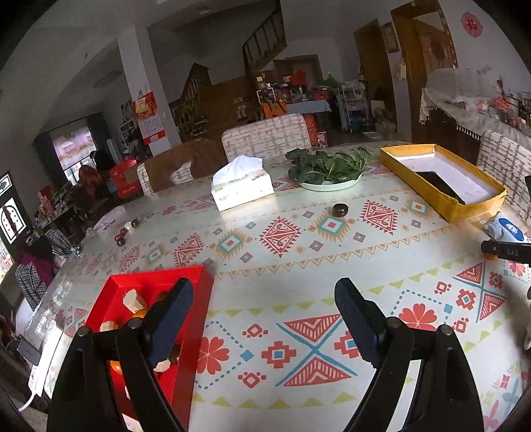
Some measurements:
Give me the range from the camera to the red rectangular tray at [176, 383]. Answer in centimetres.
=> 14.3 centimetres
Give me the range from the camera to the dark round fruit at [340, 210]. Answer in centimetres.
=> 33.9 centimetres
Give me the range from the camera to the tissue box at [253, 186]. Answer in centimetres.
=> 46.1 centimetres
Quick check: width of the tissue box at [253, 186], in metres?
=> 0.057 metres
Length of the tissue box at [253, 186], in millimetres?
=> 136 millimetres
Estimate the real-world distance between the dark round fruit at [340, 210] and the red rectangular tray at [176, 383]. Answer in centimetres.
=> 34.6 centimetres
